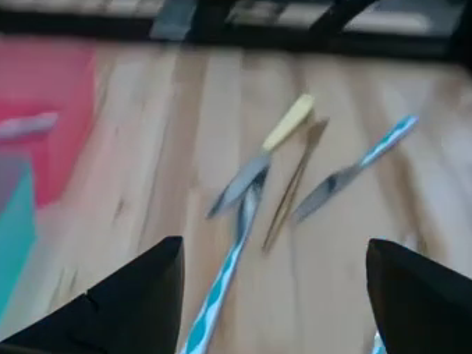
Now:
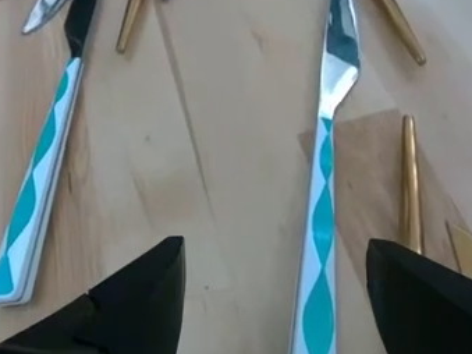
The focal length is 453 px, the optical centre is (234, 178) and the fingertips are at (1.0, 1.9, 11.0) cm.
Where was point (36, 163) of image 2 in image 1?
[208, 308]
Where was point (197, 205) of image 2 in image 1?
out of view
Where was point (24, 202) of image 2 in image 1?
[197, 330]
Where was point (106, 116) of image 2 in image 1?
[249, 291]
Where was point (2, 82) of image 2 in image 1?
[189, 246]
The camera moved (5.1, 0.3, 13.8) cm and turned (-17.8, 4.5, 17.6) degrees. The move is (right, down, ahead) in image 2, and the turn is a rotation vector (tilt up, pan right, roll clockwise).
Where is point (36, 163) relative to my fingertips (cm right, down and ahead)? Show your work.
Match in image 1: (208, 308)
Lens distortion: small
Corrected for the turn = (208, 308) rotated by (17.8, -4.5, -17.6) degrees = (192, 173)
Shift in x = 192 - 36 = 156 px
Pixels from centre = 192 - 234 = -42 px
Depth = (focal length * move right - pixels from centre * move ahead) / shift = (453 * 5.1 - (-42) * 13.8) / 156 = (2310.3 - (-579.6)) / 156 = 2889.9 / 156 = 18.5 cm
Right of the camera = (x - centre x) * depth / focal length = (36 - 234) * 18.5 / 453 = -8.1 cm
Down from the camera = (y - centre y) * depth / focal length = (163 - 178) * 18.5 / 453 = -0.6 cm
From the fingertips = (right, down, depth) - fingertips = (-8.1, -0.6, 18.5) - (1.0, 1.9, 11.0) = (-9.1, -2.5, 7.5) cm
Would the fingertips close on that exact spot? no
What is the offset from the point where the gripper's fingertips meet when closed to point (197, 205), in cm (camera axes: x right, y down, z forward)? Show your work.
Match in image 1: out of view, so can't triangulate
Estimated depth: about 17.5 cm
Right of the camera = (x - centre x) * depth / focal length = (197 - 234) * 17.5 / 453 = -1.4 cm
Down from the camera = (y - centre y) * depth / focal length = (205 - 178) * 17.5 / 453 = 1.0 cm
From the fingertips = (right, down, depth) - fingertips = (-1.4, 1.0, 17.5) - (1.0, 1.9, 11.0) = (-2.4, -0.9, 6.5) cm
Would the fingertips close on that exact spot? no
